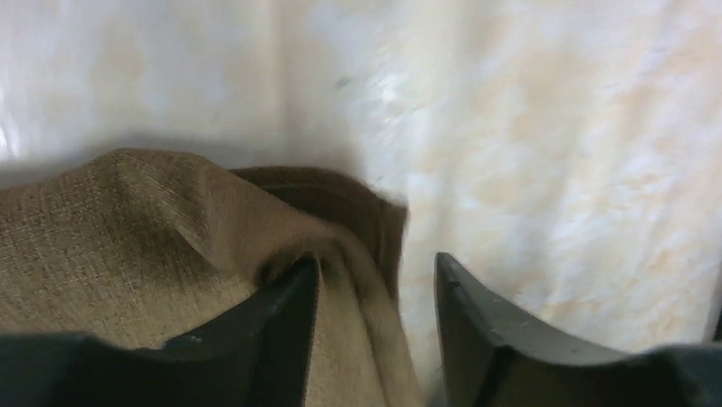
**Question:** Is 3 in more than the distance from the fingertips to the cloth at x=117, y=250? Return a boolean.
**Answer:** false

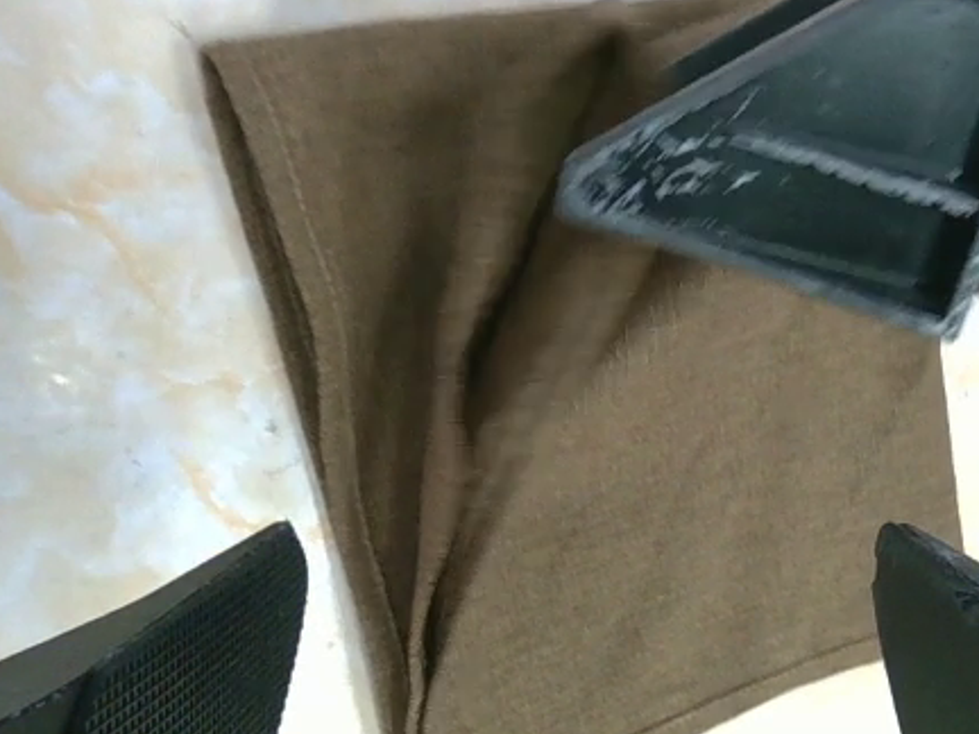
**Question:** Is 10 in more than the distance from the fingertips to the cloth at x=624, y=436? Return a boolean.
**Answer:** true

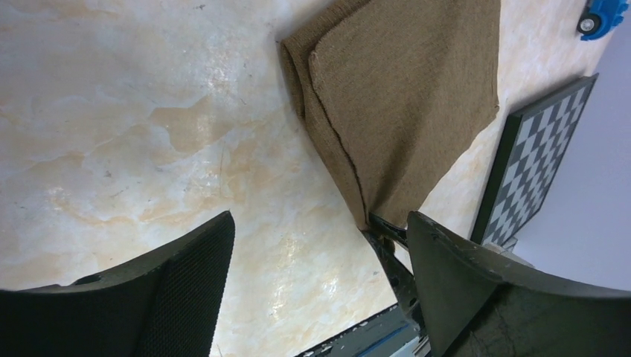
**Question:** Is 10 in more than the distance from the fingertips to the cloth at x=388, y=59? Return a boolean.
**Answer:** true

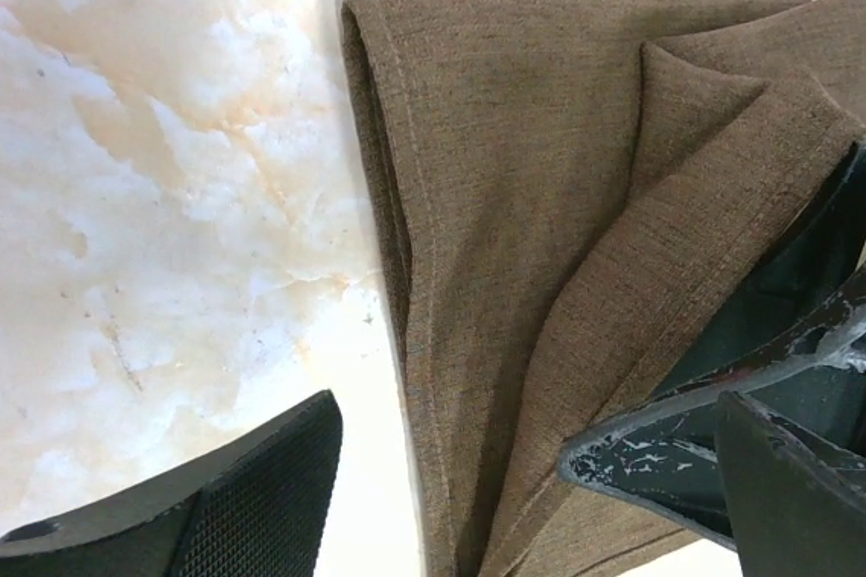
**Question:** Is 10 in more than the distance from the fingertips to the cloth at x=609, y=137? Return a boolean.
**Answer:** true

